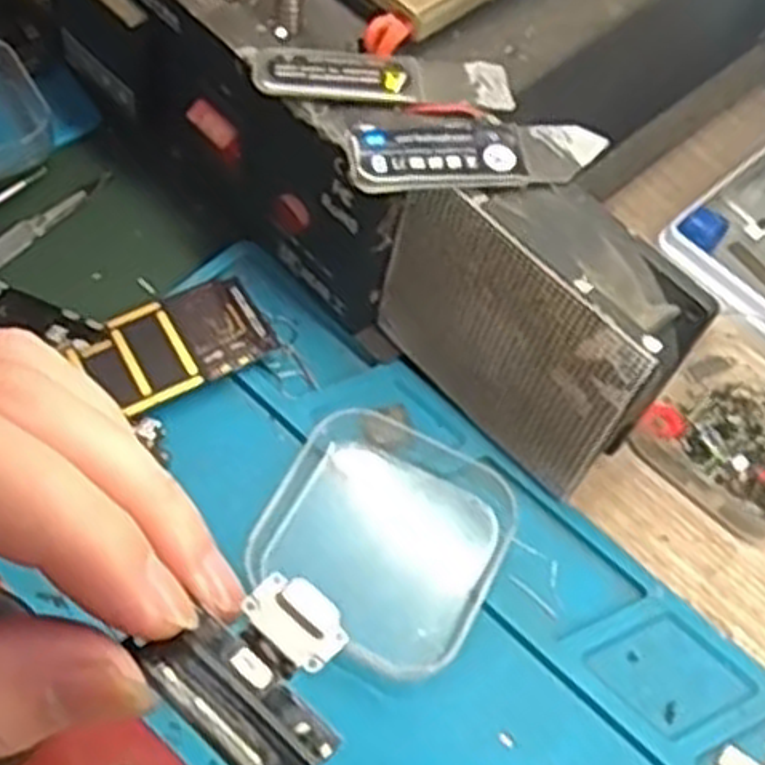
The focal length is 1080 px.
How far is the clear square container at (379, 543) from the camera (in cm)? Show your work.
Opposite edges: (271, 497), (482, 607)
Physical size ≈ 6.8 cm
Size in pixels = √((482 - 271)² + (607 - 497)²) = 238 px
Depth = focal length · physical size / size in pixels = 1080 · 6.8 / 238 = 30.9 cm
